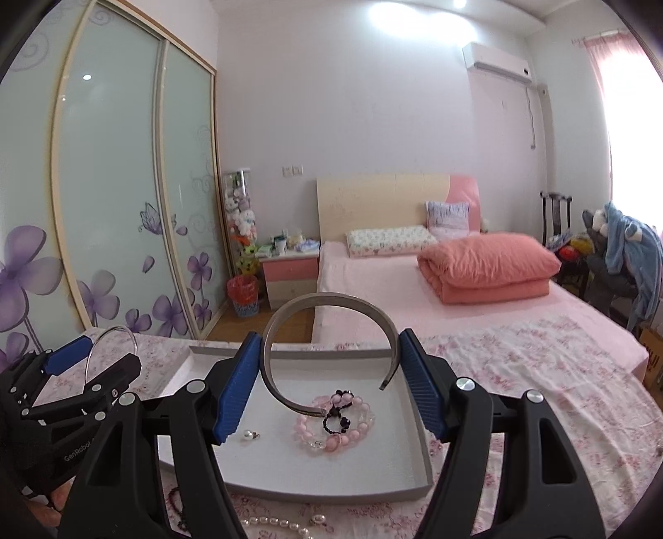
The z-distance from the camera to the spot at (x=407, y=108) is 188.3 centimeters.
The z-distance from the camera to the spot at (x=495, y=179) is 205.8 centimeters.
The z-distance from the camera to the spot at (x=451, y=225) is 196.5 centimeters.
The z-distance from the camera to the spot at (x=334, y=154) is 203.3 centimeters.
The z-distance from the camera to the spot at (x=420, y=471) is 17.1 centimeters.
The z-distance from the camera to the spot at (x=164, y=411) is 6.2 centimeters.
